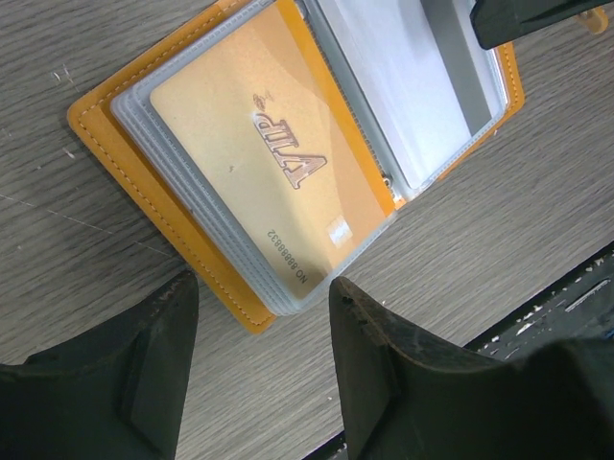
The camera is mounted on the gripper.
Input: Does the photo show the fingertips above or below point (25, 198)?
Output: The fingertips appear below point (25, 198) in the photo.
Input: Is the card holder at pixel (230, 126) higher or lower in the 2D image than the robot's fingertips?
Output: The card holder at pixel (230, 126) is higher in the 2D image.
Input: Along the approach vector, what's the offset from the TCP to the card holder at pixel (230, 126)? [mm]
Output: 21 millimetres in the pointing direction.
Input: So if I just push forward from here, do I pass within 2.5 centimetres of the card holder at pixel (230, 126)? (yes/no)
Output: no
